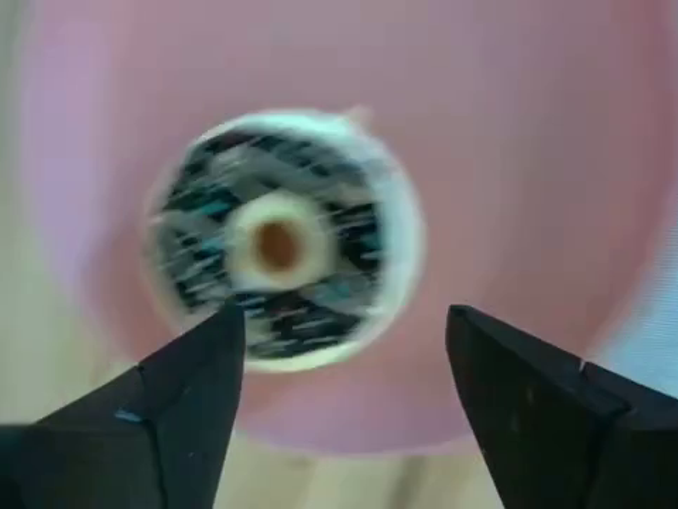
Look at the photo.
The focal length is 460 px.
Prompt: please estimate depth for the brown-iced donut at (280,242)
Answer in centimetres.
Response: The estimated depth of the brown-iced donut at (280,242) from the camera is 15.0 cm.

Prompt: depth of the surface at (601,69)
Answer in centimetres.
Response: The surface at (601,69) is at a depth of 15.3 cm.

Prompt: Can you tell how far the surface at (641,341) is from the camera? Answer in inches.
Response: Looking through the camera, the surface at (641,341) is about 7.1 in away.

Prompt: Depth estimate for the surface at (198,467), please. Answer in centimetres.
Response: From the viewpoint of this photo, the surface at (198,467) is 7.2 cm away.

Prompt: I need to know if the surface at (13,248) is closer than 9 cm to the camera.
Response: No.

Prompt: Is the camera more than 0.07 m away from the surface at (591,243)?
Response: Yes.

